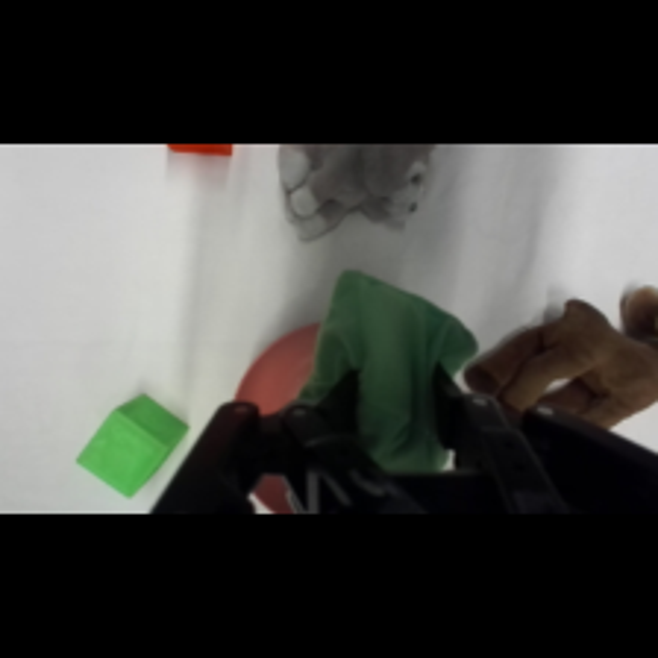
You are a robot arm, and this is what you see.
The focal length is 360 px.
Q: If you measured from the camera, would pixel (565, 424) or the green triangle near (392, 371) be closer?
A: pixel (565, 424)
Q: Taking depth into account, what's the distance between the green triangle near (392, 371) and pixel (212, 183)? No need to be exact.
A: 28 centimetres
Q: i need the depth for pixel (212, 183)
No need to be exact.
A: 33 centimetres
